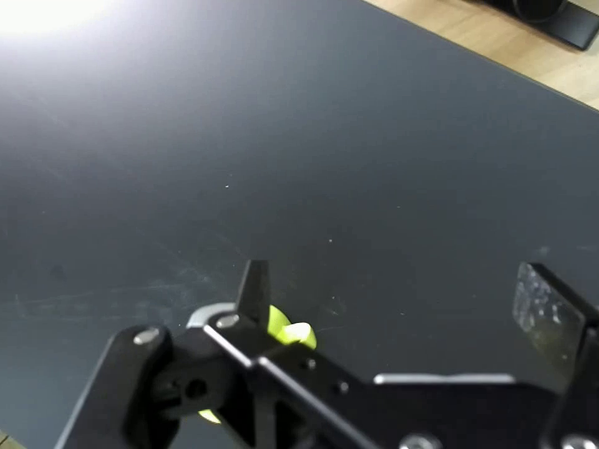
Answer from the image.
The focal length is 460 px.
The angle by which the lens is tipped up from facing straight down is 20°.
